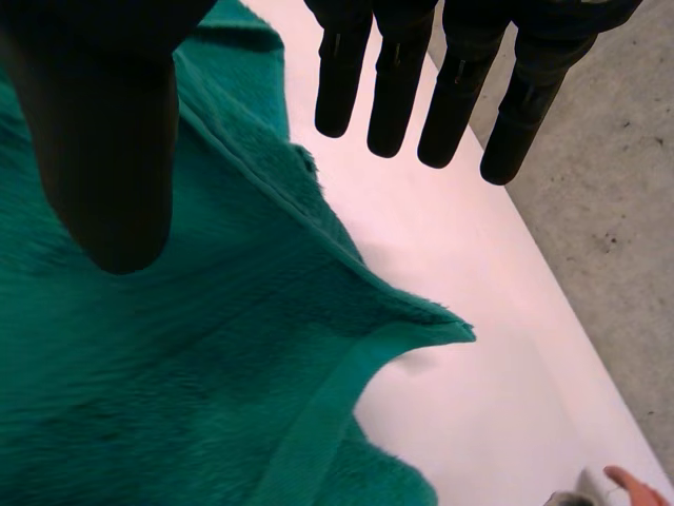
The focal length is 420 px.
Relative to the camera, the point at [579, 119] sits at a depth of 0.514 m.
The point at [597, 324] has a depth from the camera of 0.500 m.
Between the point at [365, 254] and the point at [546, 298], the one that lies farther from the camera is the point at [546, 298].
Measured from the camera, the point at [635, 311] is 0.474 m away.
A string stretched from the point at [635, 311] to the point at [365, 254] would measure 0.388 m.
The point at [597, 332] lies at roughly 0.500 m from the camera.
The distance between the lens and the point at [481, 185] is 0.519 m.
